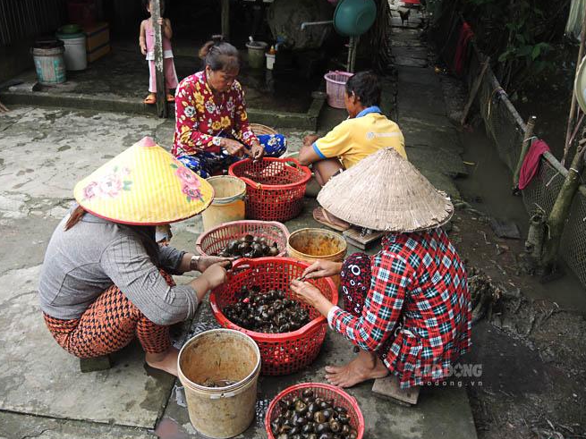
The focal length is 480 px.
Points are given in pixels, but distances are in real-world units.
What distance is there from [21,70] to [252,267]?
6.40 meters

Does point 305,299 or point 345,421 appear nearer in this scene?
point 345,421

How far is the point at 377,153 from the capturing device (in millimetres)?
2274

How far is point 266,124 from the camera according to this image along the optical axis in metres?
6.42

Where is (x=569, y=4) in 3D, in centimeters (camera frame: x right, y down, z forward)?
(346, -269, 603)

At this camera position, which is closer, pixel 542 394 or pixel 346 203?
pixel 346 203

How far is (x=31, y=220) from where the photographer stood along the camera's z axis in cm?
409

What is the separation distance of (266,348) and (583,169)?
280cm

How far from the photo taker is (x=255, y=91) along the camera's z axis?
292 inches

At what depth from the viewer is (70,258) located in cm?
226

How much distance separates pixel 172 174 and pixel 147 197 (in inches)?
7.0

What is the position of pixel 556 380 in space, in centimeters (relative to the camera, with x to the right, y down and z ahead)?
(168, 103, 309)

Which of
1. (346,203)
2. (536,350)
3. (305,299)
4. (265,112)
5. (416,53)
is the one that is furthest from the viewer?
(416,53)

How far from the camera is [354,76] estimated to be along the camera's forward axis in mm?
3637

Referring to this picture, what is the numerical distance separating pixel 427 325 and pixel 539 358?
150cm

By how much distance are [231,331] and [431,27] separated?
45.3ft

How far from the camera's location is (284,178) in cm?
440

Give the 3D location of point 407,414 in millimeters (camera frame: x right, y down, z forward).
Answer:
(592, 1008, 2502)

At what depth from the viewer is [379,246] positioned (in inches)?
162

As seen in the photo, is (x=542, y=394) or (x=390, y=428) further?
(x=542, y=394)

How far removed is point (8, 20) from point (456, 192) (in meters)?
6.70

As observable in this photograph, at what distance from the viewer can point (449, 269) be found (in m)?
2.24

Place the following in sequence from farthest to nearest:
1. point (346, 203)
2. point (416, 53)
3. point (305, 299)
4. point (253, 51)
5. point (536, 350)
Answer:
1. point (416, 53)
2. point (253, 51)
3. point (536, 350)
4. point (305, 299)
5. point (346, 203)
